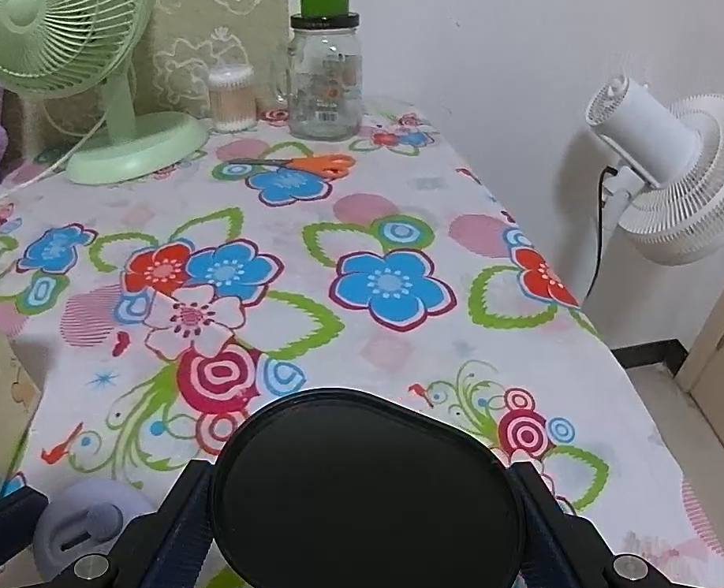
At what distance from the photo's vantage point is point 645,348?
1.193 m

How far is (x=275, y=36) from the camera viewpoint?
0.563 metres

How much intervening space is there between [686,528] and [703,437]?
1.197m

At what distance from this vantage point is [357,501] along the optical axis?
0.336ft

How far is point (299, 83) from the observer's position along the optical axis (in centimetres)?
48.2

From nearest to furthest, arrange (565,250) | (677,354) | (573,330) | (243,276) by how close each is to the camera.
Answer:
(573,330) < (243,276) < (565,250) < (677,354)

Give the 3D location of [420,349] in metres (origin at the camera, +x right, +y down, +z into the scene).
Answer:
(0.034, 0.032, 0.276)

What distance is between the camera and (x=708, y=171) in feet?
1.672

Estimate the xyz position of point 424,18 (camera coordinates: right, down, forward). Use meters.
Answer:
(0.084, -0.377, 0.582)

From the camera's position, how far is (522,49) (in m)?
0.626

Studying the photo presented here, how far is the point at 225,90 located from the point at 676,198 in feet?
1.952

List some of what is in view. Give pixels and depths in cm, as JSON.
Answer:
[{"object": "flat black oval case", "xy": [369, 515], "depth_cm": 10.0}]

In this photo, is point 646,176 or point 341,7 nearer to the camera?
point 341,7

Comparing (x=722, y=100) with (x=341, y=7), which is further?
(x=722, y=100)

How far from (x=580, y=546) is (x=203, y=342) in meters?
0.245

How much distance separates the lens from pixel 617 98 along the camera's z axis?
54.5cm

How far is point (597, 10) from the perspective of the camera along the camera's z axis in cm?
59.0
